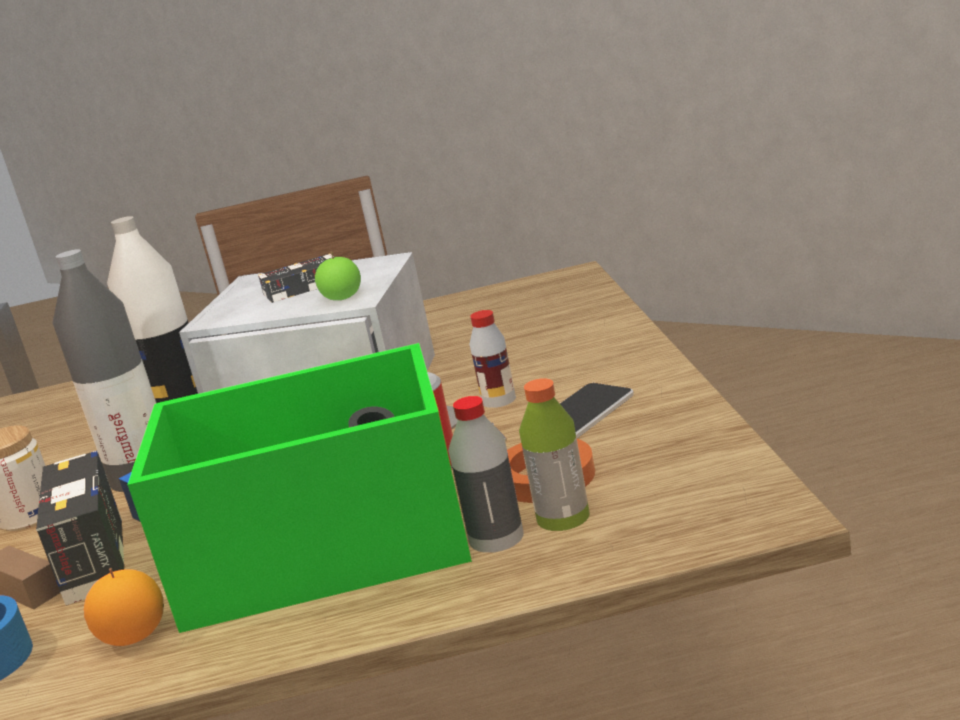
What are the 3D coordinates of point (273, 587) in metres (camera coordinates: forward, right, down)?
(1.119, -0.205, 0.226)

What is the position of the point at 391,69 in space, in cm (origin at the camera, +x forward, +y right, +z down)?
(402.7, -31.6, -103.9)

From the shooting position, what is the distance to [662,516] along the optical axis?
1152 mm

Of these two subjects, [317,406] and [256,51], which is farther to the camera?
[256,51]

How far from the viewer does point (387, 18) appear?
3.944 metres

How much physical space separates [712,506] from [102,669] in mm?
624

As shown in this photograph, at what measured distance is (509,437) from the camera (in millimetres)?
1390

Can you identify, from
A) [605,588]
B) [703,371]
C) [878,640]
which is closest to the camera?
[605,588]

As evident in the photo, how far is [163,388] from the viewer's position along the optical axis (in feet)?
5.111

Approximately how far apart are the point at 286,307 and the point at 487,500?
51.2 centimetres

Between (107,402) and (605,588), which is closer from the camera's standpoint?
(605,588)

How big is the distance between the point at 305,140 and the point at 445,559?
3.517 metres

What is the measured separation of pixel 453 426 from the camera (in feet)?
4.742

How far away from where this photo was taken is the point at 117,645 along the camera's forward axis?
3.623 ft

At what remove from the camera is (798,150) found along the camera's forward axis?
3269 mm

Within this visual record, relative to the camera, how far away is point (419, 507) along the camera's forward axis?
1.111 m

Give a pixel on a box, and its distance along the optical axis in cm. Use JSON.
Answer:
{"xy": [291, 279], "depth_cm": 154.3}

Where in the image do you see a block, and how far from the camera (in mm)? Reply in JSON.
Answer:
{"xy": [26, 578], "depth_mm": 1209}

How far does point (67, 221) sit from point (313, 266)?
450.1cm
